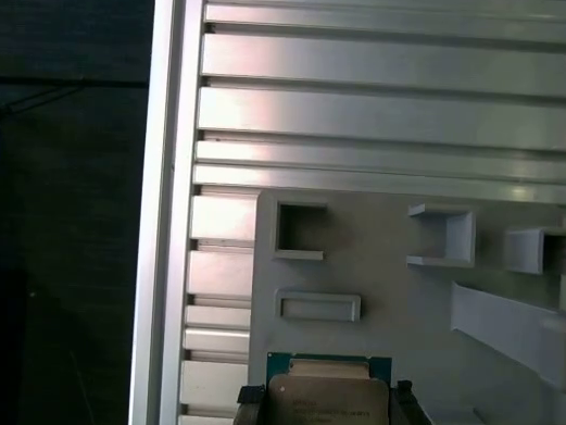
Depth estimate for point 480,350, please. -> approx. 0.294 m
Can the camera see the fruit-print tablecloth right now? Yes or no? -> no
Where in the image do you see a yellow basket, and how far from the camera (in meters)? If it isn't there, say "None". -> None
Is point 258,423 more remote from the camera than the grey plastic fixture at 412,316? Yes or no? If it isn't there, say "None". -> no
